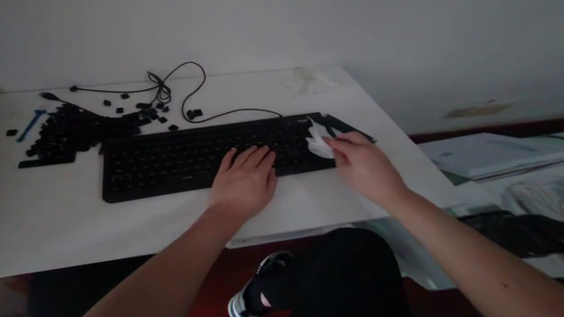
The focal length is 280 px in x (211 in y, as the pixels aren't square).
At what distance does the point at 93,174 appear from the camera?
0.430 meters

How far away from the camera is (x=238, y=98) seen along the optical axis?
0.571 meters

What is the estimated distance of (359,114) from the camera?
60.9cm

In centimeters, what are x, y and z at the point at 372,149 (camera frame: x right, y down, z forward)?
(12.3, -2.1, 44.3)

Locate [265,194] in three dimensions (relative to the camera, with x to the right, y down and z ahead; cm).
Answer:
(-2.7, 6.6, 44.6)

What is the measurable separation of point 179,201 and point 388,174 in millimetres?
299

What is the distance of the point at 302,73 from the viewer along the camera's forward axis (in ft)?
2.077

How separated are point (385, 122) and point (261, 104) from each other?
25.1 centimetres

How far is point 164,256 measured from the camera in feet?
1.116

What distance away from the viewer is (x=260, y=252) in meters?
1.233

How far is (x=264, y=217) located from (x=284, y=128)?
205 mm

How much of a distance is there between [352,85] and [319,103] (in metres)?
0.112

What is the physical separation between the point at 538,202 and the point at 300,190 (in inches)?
22.50

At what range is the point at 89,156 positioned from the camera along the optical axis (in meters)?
0.446

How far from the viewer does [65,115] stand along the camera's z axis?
0.470m

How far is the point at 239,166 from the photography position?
448mm

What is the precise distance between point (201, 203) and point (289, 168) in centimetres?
16.7

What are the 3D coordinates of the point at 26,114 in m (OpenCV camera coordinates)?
(-0.504, -0.100, 0.452)
